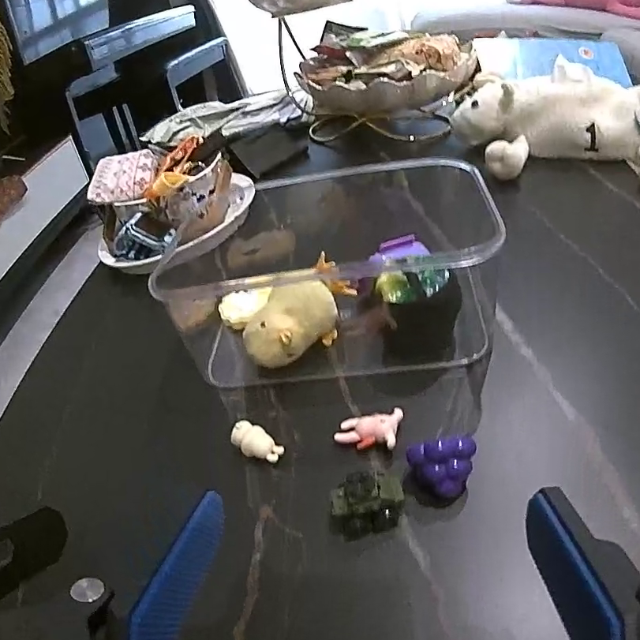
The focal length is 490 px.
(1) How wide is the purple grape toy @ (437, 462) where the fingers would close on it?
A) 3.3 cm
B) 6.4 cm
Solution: A) 3.3 cm
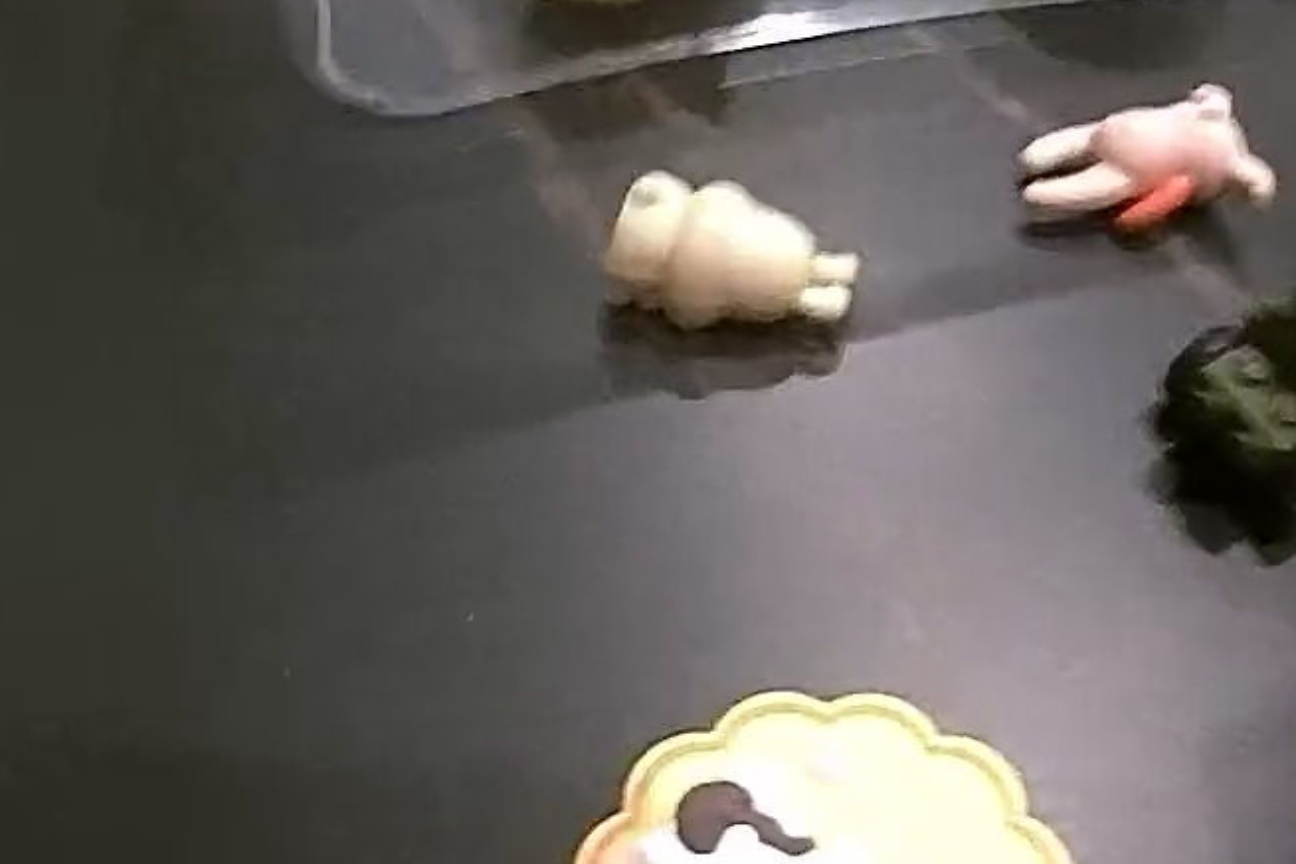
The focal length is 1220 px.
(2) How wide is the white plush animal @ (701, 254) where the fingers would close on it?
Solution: 1.9 cm
